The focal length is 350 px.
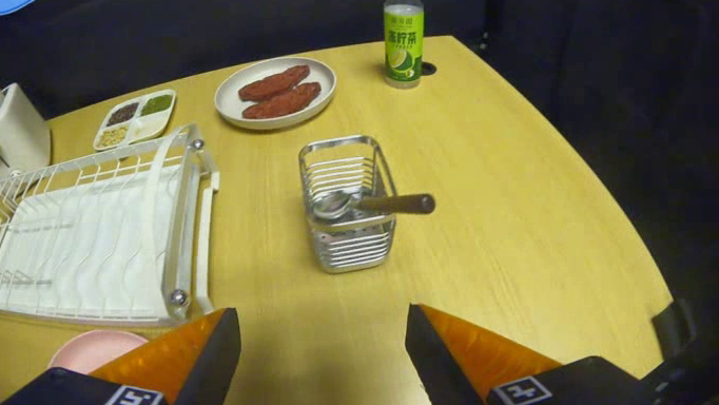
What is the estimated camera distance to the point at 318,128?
1.514 ft

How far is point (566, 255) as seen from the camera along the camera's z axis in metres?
0.306

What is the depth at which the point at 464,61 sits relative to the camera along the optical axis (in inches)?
22.54

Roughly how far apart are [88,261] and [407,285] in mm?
366

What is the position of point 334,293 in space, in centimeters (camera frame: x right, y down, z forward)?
(-2.1, 9.3, 29.8)

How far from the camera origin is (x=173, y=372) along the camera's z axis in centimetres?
8.5

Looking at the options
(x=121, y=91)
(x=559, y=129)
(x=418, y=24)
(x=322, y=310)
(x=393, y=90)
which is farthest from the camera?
(x=559, y=129)

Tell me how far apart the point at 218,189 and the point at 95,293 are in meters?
0.211

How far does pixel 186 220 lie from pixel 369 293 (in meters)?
0.214

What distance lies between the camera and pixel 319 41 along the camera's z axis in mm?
708

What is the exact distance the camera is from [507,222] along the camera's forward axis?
0.342 m

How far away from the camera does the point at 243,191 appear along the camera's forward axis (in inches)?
15.31

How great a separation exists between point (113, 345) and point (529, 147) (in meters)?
0.552

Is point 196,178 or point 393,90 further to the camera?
point 393,90

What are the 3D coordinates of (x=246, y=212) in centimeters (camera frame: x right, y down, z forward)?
(-12.5, 1.4, 36.9)

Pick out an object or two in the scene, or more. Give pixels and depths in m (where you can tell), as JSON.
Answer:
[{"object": "divided tray", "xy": [136, 118], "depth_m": 0.493}, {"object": "toaster", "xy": [4, 130]}, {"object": "wooden table", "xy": [515, 258], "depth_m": 0.310}, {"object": "green bottle", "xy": [403, 33], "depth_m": 0.433}, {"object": "dish rack", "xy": [88, 232], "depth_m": 0.343}, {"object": "wire basket", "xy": [348, 206]}]

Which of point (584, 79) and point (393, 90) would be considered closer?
point (393, 90)

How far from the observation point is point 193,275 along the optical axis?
31.5 centimetres
